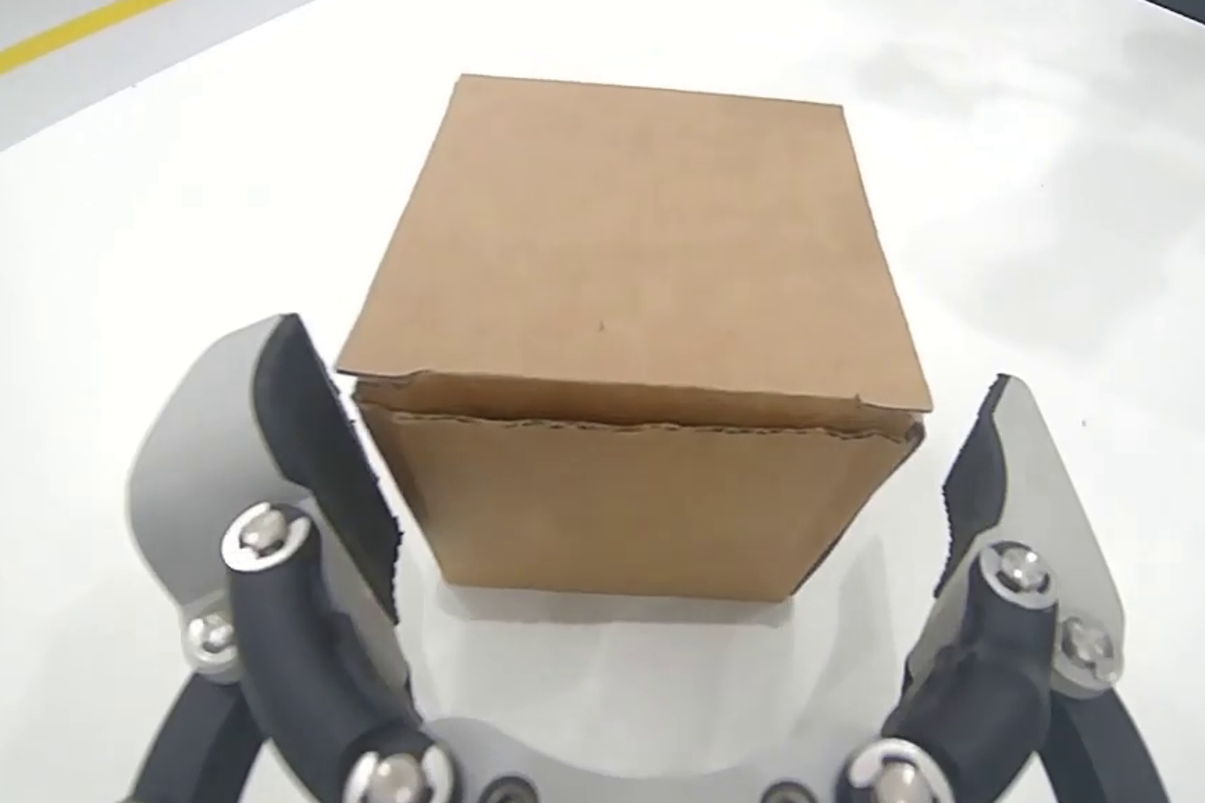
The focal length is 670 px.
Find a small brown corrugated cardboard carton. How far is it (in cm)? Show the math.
Position in the image: (630, 353)
Endpoints: (356, 322), (918, 363)
Span in pixels = √((918 - 356)² + (363 - 322)²) = 563 px
Real span ≈ 8.1 cm
Distance from the camera = focal length · real span / span in pixels = 670 · 8.1 / 563 = 9.6 cm
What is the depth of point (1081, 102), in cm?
29.9
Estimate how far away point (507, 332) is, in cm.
9.6
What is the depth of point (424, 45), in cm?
29.0
